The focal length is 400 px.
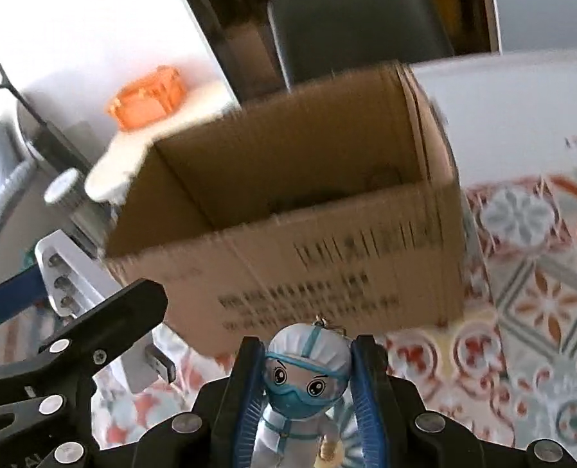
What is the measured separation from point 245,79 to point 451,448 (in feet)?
4.362

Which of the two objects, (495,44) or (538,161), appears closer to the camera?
(538,161)

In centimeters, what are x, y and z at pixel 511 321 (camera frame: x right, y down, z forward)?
(17.3, 6.7, 26.7)

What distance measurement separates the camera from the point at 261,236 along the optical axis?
21.3 cm

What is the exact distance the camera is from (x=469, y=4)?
38.17 inches

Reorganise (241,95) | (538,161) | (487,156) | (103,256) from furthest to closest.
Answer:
(241,95) → (487,156) → (538,161) → (103,256)

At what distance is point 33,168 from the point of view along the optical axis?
5.456ft

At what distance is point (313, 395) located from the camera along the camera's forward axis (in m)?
0.100

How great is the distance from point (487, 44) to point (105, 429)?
52.80 inches

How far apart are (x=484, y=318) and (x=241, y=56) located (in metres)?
1.175

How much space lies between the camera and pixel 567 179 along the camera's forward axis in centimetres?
33.0

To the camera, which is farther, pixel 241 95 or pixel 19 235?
pixel 19 235

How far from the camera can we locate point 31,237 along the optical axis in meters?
1.646

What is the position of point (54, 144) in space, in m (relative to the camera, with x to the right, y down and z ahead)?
(-1.084, -0.420, 1.576)

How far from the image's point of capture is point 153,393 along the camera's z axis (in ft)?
1.129

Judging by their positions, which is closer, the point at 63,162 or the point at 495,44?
the point at 495,44

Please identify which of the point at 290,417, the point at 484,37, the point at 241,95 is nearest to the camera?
the point at 290,417

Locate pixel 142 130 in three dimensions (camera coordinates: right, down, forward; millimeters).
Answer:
(-587, -420, 1484)

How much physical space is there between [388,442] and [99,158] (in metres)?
2.160

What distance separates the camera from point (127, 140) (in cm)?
147.1

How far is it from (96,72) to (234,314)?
172.1 centimetres

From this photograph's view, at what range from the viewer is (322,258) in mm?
225
